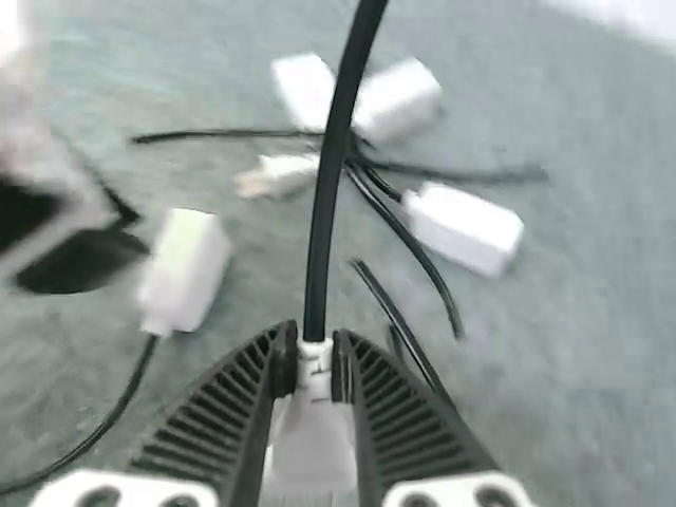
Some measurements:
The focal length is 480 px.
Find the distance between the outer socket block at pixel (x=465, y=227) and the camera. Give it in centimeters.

24.0 cm

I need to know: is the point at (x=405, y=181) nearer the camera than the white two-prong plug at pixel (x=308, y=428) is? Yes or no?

No

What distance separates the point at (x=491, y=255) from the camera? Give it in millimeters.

244 mm

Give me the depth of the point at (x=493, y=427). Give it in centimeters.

21.1 cm

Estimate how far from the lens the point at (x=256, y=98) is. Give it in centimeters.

31.2 cm

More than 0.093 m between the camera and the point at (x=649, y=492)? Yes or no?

Yes

